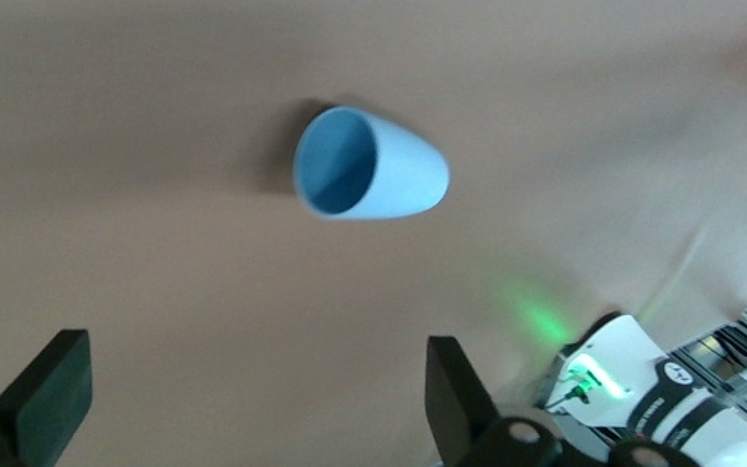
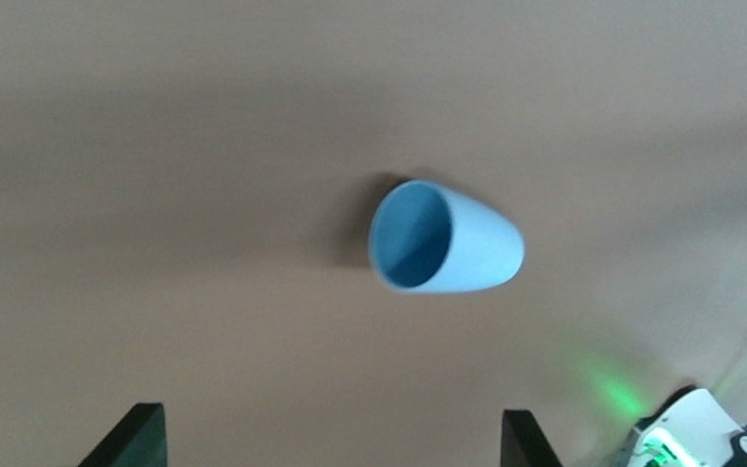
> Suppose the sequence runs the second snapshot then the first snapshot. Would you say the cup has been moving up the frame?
Yes
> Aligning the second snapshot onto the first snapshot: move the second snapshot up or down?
Up
